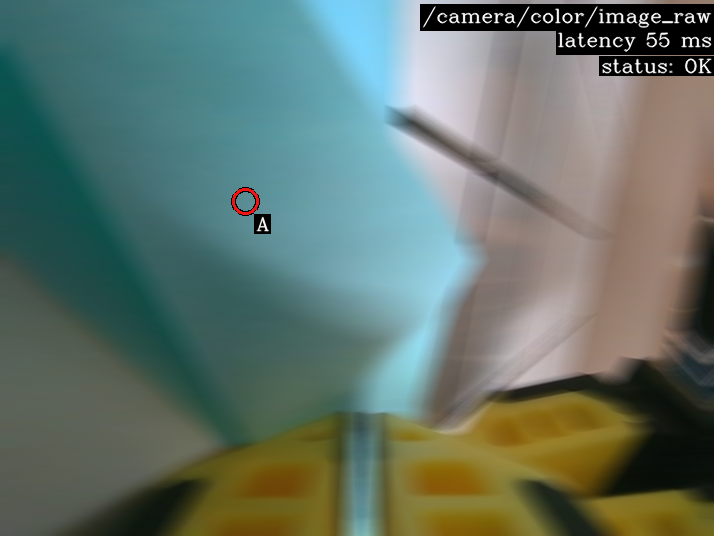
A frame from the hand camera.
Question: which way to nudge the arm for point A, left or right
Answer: Left, judging by the image.

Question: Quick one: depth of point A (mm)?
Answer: Its depth is about 71 millimetres.

